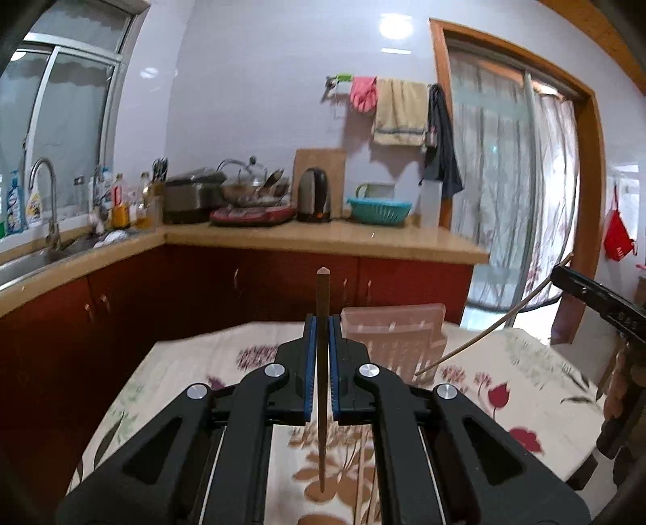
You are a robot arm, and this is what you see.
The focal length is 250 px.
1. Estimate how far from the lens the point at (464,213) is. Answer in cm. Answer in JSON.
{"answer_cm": 131.2}
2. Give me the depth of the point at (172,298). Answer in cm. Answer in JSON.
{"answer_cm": 85.4}
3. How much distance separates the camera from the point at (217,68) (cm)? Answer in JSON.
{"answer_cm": 109.9}
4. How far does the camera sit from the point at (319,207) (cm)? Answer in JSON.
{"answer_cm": 97.2}
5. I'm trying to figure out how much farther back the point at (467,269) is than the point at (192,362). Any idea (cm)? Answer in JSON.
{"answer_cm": 24.0}
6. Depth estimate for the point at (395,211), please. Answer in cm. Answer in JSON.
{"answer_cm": 94.0}
